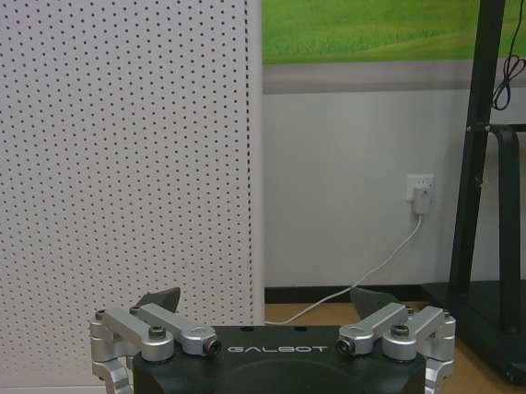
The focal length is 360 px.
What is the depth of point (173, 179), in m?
0.624
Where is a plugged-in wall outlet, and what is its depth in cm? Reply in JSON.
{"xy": [416, 180], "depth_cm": 114.5}
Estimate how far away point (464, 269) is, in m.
1.064
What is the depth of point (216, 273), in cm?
66.0
